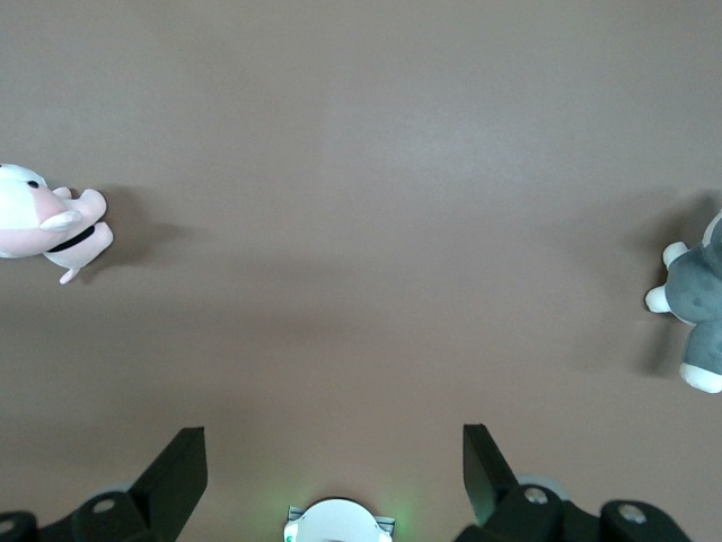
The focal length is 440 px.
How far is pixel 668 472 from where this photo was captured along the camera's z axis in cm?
72.2

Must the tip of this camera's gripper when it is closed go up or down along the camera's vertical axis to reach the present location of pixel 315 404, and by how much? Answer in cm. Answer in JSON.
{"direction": "down", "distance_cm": 15.7}

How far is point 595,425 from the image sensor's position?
71.1cm

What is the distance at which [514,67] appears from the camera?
61.6 centimetres

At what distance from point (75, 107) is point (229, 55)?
0.245 meters

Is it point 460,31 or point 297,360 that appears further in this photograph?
point 297,360

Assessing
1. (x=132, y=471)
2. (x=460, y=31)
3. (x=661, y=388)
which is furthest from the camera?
(x=132, y=471)

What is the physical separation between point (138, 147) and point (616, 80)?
0.704 meters

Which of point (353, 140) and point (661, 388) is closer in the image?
point (353, 140)

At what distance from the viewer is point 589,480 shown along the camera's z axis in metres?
0.728

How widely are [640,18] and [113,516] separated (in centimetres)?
78.3

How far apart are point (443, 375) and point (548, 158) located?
0.367 meters

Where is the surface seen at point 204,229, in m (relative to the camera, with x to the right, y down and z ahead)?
(-0.244, -0.066, 0.670)

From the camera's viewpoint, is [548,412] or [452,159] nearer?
[452,159]

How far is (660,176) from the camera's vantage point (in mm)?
637

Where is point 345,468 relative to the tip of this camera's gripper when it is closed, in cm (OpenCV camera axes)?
(-2.0, 27.1, 57.3)

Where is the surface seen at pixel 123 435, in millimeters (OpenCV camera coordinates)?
(-409, 277, 737)

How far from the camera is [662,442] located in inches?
28.05

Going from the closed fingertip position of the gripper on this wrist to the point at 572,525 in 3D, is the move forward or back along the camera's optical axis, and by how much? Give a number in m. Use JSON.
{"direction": "back", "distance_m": 0.065}

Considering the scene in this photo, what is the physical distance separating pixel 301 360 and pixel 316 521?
273 mm

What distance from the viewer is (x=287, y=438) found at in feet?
2.394

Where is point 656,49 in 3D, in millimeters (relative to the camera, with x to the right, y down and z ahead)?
(410, -314, 607)

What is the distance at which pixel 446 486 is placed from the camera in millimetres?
737

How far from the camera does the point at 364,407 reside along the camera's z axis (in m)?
0.716

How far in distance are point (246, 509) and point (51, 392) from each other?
15.18 inches

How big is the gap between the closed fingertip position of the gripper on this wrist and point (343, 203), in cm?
52.0

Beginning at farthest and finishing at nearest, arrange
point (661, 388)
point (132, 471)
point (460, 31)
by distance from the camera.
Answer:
point (132, 471) > point (661, 388) > point (460, 31)
